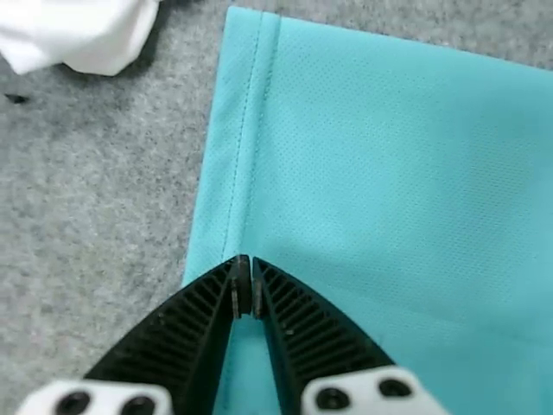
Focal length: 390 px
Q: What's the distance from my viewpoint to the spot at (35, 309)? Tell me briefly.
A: From the lens, the spot at (35, 309) is about 14.8 cm away.
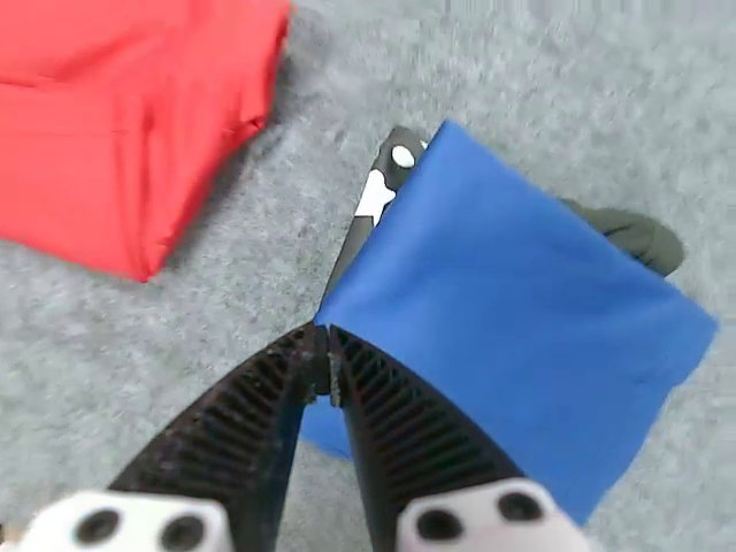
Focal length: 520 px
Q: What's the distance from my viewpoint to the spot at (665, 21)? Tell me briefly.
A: From the lens, the spot at (665, 21) is about 27.9 cm away.
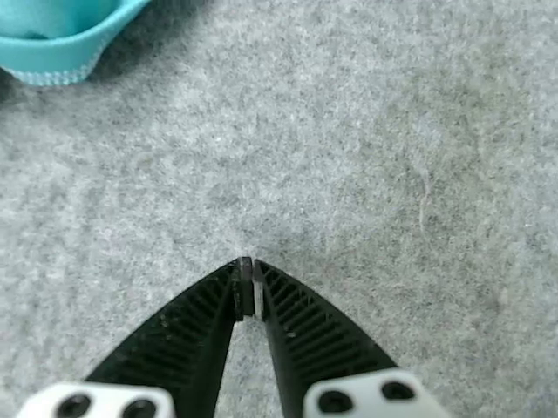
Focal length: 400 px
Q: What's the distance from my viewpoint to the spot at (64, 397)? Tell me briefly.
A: From the lens, the spot at (64, 397) is about 7.2 cm away.
